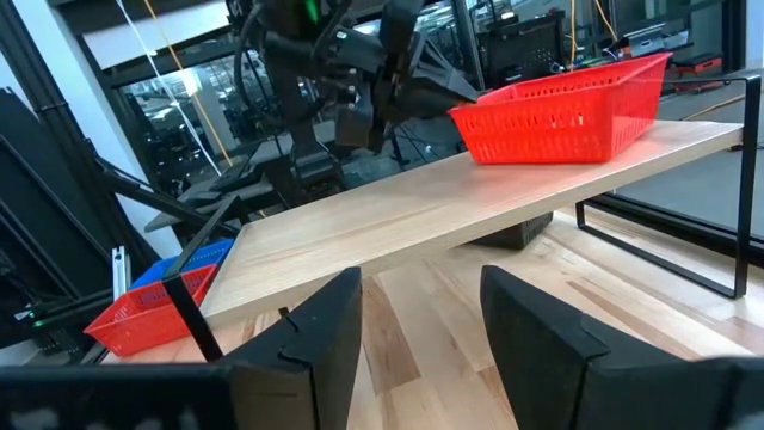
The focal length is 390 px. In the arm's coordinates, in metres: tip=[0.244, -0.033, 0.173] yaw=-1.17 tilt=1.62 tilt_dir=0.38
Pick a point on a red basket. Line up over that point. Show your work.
Red basket: at (561, 114)
Going straight down, the gripper lands: below the picture
Error right in the picture ≈ 0.126 m
Error up in the picture ≈ 0.210 m
Picture right, in the arm's axes = (cos(yaw), sin(yaw)) = (cos(-1.17), sin(-1.17)) = (0.390, -0.921)
Picture up, in the arm's axes = (-sin(yaw), cos(yaw)) = (0.921, 0.390)
Move = error right × picture right + error up × picture up = 0.126 × (0.390, -0.921) + 0.210 × (0.921, 0.390) = (0.243, -0.034) m
New position = tip + move = (0.244, -0.033) + (0.243, -0.034) = (0.487, -0.067) m
Distance to move = √(0.243² + (-0.034)²) = 0.245 m
Lined up before moving (within 0.02 m)? 0.245 ≥ 0.02, so no
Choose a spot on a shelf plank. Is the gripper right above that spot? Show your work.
Shelf plank: at (454, 221)
Going straight down, the gripper lands: below the picture
Error right in the picture ≈ 0.023 m
Error up in the picture ≈ 0.157 m
Picture right, in the arm's axes = (cos(yaw), sin(yaw)) = (cos(-1.17), sin(-1.17)) = (0.390, -0.921)
Picture up, in the arm's axes = (-sin(yaw), cos(yaw)) = (0.921, 0.390)
Move = error right × picture right + error up × picture up = 0.023 × (0.390, -0.921) + 0.157 × (0.921, 0.390) = (0.154, 0.040) m
New position = tip + move = (0.244, -0.033) + (0.154, 0.040) = (0.398, 0.007) m
Distance to move = √(0.154² + 0.040²) = 0.159 m
Lined up (within 0.02 m)? 0.159 ≥ 0.02, so no
